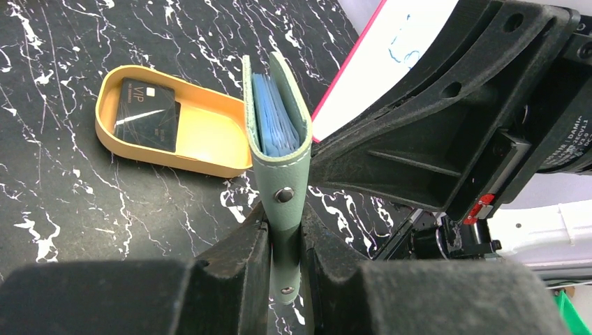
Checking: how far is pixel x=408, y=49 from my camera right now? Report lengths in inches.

Pixel x=408, y=49 sits 18.1 in from the camera.

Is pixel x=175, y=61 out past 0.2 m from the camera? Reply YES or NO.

YES

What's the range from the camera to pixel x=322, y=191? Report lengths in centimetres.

Looking through the camera, pixel x=322, y=191 is about 49.0 cm away.

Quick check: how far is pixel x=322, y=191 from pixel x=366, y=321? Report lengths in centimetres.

The estimated distance from pixel x=366, y=321 to pixel x=322, y=191 is 45.9 cm.

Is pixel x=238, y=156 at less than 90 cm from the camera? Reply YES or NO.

YES

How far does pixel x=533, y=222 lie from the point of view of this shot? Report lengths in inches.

Relative to the camera, pixel x=533, y=222 sits at a depth of 16.6 in.

